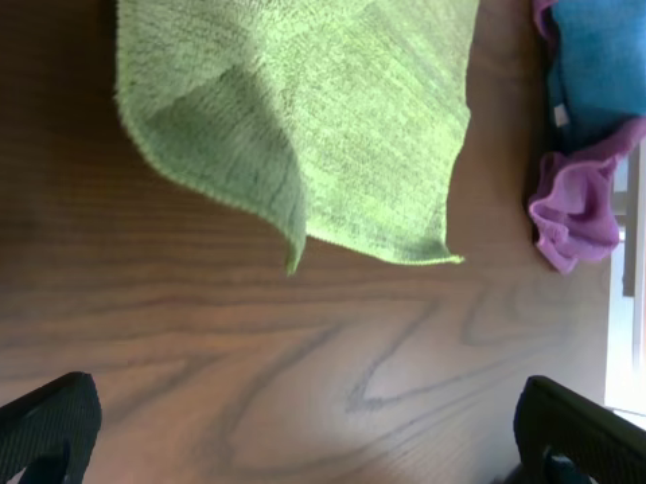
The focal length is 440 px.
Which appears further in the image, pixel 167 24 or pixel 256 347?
pixel 256 347

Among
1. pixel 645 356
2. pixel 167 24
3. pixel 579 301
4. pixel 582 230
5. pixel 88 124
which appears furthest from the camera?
pixel 645 356

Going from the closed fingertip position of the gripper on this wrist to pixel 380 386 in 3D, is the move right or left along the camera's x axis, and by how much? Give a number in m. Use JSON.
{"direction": "right", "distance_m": 0.040}

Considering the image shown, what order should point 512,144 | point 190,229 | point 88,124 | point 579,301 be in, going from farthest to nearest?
point 579,301, point 512,144, point 190,229, point 88,124

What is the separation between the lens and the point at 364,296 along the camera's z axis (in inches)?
9.97

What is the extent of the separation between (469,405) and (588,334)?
41.5 cm

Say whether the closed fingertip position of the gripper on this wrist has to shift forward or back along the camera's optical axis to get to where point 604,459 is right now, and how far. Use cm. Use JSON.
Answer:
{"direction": "back", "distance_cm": 2.5}

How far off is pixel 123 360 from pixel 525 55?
0.443 meters

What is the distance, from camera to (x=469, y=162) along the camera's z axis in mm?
346

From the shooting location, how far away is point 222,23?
130 millimetres

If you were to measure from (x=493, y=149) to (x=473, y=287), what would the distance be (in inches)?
4.70

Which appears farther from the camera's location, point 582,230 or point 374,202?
point 582,230

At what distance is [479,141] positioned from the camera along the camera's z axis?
1.177 feet

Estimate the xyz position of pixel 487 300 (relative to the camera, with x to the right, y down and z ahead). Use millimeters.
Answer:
(142, 51, 384)

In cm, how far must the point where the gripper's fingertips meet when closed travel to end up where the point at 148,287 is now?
8.7

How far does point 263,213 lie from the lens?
0.421ft

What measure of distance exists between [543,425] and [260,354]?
0.132m

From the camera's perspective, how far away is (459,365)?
349mm

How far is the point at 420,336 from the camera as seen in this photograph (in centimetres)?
30.2

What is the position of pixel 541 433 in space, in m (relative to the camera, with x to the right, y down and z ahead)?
(0.043, 0.038, 0.087)

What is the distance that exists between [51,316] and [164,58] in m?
0.087

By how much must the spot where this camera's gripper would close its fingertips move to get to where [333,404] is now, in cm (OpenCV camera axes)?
(1.1, 5.4, 14.2)

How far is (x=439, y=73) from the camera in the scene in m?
0.297

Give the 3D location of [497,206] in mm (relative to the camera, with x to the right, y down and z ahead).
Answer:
(152, -31, 390)

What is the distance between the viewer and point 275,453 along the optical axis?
8.14 inches

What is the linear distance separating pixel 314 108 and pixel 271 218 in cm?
10.4

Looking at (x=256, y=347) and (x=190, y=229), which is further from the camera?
(x=256, y=347)
